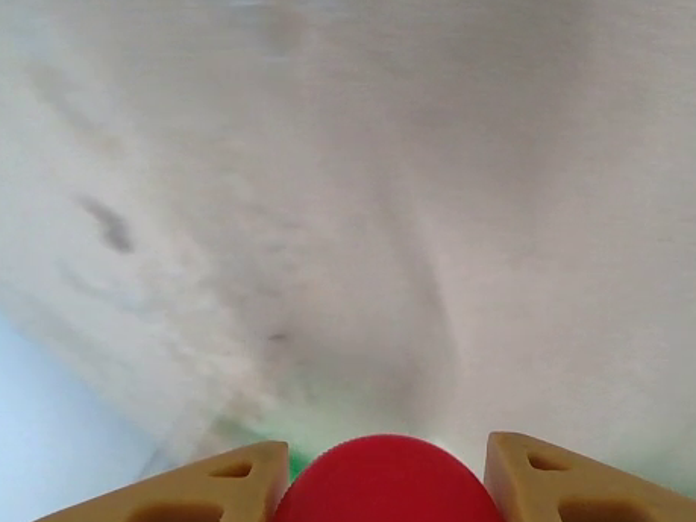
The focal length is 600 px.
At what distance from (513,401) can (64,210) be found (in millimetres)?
178

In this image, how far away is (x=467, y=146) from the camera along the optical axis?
10.7 centimetres

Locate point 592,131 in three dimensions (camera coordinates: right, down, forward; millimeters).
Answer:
(39, -20, 91)

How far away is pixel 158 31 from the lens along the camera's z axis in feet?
0.411

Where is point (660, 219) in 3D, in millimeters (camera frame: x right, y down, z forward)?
(53, -7, 98)

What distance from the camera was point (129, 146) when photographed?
0.169m

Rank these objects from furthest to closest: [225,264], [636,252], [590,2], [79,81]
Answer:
1. [225,264]
2. [79,81]
3. [636,252]
4. [590,2]

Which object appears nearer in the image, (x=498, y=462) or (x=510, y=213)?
(x=498, y=462)

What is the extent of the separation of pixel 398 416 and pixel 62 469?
587 mm

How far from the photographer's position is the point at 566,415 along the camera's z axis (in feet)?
0.544

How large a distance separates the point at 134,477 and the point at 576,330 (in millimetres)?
767

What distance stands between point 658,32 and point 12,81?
16.9 cm

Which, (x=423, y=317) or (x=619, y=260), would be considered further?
(x=423, y=317)

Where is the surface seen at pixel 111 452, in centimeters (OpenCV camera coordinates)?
(-28.3, 23.0, 73.7)

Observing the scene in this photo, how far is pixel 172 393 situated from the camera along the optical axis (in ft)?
1.319

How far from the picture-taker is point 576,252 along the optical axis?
0.114 m

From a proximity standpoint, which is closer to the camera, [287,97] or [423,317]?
[287,97]

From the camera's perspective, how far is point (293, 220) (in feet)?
0.514

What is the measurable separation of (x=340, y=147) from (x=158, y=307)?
0.561ft

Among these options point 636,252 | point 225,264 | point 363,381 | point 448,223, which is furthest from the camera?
point 363,381

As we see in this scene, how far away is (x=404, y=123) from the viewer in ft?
0.363

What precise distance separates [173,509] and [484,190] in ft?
0.249

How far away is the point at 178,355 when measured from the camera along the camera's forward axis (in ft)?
1.042
